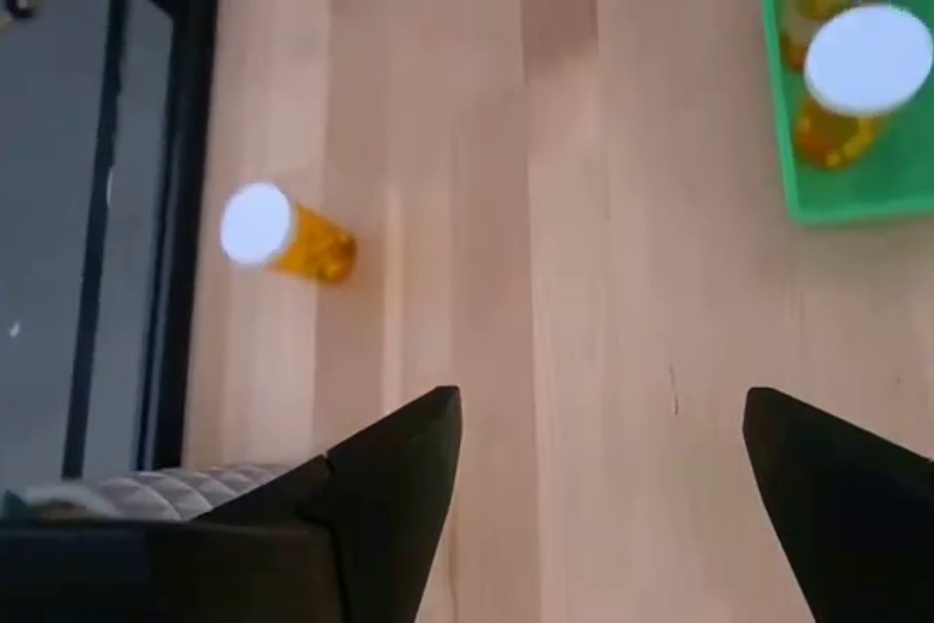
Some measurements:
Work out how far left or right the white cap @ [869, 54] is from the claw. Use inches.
Roughly 5.0in right.
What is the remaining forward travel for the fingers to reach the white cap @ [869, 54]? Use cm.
Still 15.3cm.
